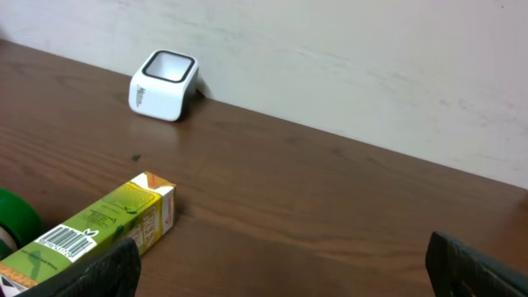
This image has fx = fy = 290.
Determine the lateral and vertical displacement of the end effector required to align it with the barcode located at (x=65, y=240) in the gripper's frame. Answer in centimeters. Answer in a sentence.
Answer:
The sideways and vertical offset from the gripper's axis to the barcode located at (x=65, y=240) is 14.6 cm to the left and 6.2 cm down.
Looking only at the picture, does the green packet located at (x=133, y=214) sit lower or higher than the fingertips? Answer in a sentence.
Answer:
In the picture, the green packet located at (x=133, y=214) appears higher than the fingertips.
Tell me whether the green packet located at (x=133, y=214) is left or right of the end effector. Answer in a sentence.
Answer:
Compared with the jaws, the green packet located at (x=133, y=214) is off to the left.
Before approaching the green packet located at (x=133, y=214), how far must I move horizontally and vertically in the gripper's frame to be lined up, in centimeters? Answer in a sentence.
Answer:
The alignment correction needed for the green packet located at (x=133, y=214) in the gripper's frame is 11.8 cm to the left and 6.7 cm down.
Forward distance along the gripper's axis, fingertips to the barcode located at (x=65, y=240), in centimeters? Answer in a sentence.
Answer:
The barcode located at (x=65, y=240) lies ahead of the gripper tips, along the gripper axis, by 7.9 cm.
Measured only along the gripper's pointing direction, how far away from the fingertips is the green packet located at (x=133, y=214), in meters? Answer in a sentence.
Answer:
In the gripper's forward direction, the gap from the tips to the green packet located at (x=133, y=214) measures 0.117 m.
